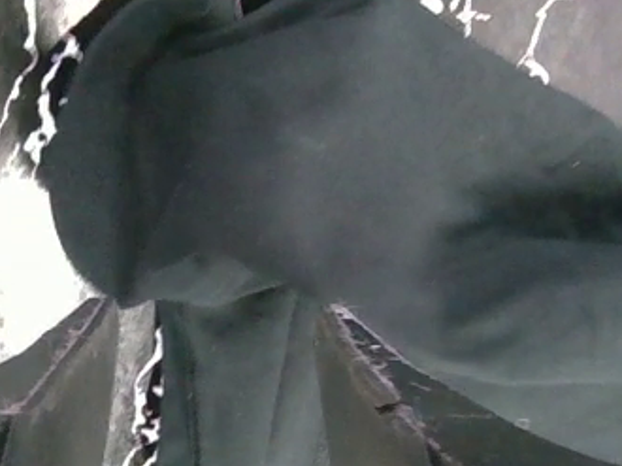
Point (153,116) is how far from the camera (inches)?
7.9in
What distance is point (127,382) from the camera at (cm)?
23.8cm
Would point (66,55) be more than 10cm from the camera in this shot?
yes
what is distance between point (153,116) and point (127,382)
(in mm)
92mm
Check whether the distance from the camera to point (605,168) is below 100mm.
no
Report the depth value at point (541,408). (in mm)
330mm
